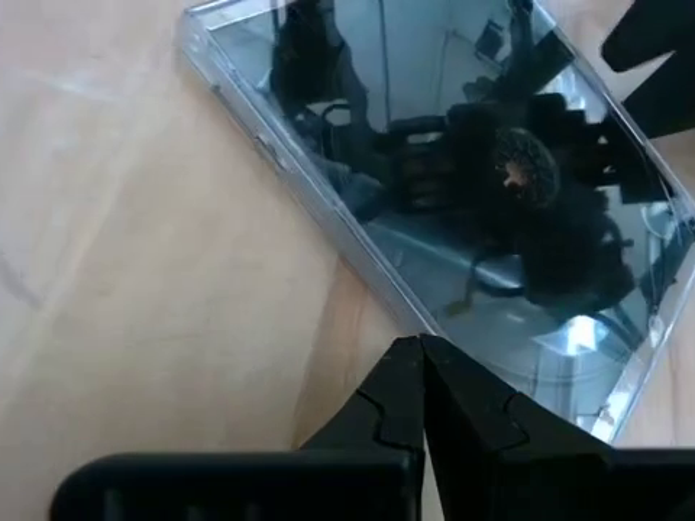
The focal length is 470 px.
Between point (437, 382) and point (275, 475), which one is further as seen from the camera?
point (437, 382)

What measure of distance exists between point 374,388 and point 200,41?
0.315ft

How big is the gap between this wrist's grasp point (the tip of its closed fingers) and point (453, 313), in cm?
2.1

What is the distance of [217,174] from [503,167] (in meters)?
0.086

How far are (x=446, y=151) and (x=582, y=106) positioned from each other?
0.232ft

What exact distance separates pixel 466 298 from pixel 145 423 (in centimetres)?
8.3

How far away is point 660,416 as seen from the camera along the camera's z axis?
14.5cm

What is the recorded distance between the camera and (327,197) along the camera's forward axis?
12.0 cm

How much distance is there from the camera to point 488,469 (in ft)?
0.194

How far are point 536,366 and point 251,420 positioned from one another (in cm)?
8.0

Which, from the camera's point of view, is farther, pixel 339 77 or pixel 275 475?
pixel 339 77

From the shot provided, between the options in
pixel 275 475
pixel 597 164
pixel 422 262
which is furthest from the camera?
pixel 597 164

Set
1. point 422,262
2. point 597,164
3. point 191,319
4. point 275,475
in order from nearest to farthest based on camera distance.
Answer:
point 275,475
point 191,319
point 422,262
point 597,164

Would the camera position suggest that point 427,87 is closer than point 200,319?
No

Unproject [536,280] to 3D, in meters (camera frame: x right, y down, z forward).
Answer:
(0.057, 0.006, 0.139)

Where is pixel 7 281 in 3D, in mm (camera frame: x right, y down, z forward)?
(-65, 4, 93)

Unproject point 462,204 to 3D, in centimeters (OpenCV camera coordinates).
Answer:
(3.3, -1.6, 13.5)

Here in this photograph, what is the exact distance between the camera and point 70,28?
0.110 metres

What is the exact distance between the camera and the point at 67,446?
88mm

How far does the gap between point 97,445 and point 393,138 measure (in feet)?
0.333

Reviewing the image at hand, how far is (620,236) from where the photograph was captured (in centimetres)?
16.1

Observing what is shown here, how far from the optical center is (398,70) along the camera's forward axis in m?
0.141

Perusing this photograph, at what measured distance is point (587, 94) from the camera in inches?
6.79

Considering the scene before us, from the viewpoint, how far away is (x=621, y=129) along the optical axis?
17.5 centimetres

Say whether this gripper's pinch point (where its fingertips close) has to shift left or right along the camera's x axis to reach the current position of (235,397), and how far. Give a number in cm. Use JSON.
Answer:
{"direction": "left", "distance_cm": 4.0}

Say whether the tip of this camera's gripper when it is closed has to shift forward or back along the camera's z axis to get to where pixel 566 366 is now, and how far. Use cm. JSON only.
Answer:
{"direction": "forward", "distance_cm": 2.6}

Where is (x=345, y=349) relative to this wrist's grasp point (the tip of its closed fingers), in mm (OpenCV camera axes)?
(-16, 2, 6)
